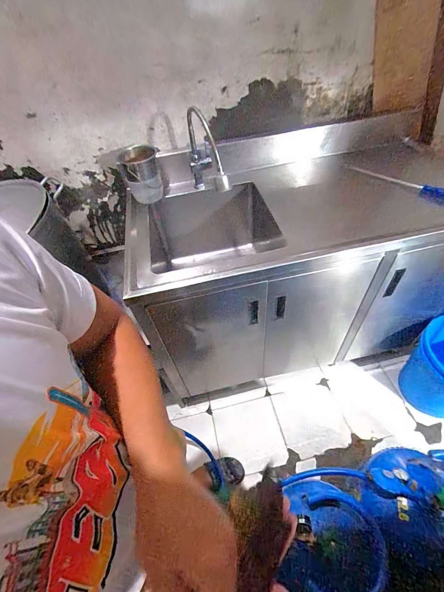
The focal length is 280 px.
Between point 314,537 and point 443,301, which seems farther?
point 443,301

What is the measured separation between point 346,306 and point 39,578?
998 mm

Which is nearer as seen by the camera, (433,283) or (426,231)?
(426,231)

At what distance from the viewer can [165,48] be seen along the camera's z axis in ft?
2.81

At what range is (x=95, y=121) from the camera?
91.5cm

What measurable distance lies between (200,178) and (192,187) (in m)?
0.05

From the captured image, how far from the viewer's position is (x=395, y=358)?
1.40 m

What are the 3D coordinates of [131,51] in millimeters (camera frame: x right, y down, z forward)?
(-280, -753, 857)

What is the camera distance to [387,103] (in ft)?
3.18

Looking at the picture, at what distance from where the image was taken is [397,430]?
3.979 feet

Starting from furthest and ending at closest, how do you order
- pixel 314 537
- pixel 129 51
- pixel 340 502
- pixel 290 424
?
pixel 290 424 → pixel 129 51 → pixel 340 502 → pixel 314 537

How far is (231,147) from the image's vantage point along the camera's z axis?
1.03 m

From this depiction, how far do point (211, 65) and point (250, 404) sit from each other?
134.2 centimetres

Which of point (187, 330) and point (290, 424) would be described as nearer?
point (187, 330)

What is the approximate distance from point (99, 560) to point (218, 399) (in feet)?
3.87

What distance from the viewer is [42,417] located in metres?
0.21

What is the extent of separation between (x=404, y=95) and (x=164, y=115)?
2.735 feet

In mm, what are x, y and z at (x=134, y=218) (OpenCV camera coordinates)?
(-346, -307, 1099)

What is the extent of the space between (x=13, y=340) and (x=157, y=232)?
0.97 metres

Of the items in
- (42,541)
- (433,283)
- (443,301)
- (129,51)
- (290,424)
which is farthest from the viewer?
(290,424)

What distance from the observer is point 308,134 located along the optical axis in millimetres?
1007

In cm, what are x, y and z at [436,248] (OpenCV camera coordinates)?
(62.5, -13.9, 80.8)

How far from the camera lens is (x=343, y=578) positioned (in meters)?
0.61
